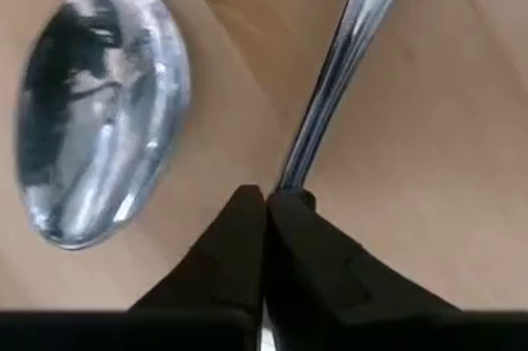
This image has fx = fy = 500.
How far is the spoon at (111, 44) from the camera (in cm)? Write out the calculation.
Real size ≈ 3.2 cm
Edges: (51, 20), (188, 76)
Size in the image = √((188 - 51)² + (76 - 20)²) = 148 px
Distance from the camera = focal length × real size / size in the image = 500 × 3.2 / 148 = 10.8 cm
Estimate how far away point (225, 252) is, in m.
0.070
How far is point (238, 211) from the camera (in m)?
0.086
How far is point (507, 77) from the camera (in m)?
0.097
